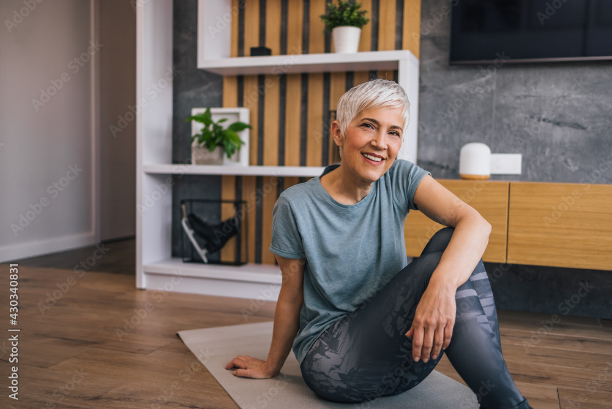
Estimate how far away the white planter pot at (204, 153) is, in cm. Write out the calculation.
Endpoints: (191, 152), (223, 152)
Real size: about 18.5 cm
Apparent size = 223 - 191 = 32 px
Focal length: about 510 px
Distance from the camera = focal length * real size / apparent size = 510 * 18.5 / 32 = 294.8 cm
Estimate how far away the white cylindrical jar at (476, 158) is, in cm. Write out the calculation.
Endpoints: (474, 142), (474, 179)
Real size: about 17.9 cm
Apparent size = 179 - 142 = 37 px
Distance from the camera = focal length * real size / apparent size = 510 * 17.9 / 37 = 246.7 cm
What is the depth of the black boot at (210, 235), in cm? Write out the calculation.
Endpoints: (187, 222), (240, 222)
Real size: about 31.2 cm
Apparent size = 240 - 187 = 53 px
Distance from the camera = focal length * real size / apparent size = 510 * 31.2 / 53 = 300.2 cm
